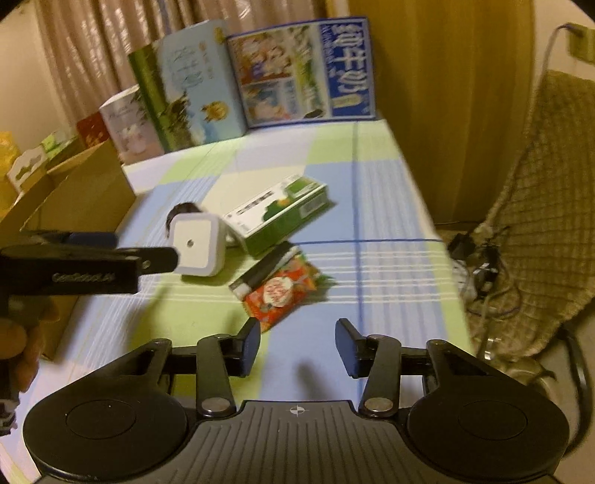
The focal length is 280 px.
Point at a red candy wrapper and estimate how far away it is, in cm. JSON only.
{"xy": [290, 285], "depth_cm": 23.6}
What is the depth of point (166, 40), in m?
0.376
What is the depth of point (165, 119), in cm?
51.5
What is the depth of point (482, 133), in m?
0.578
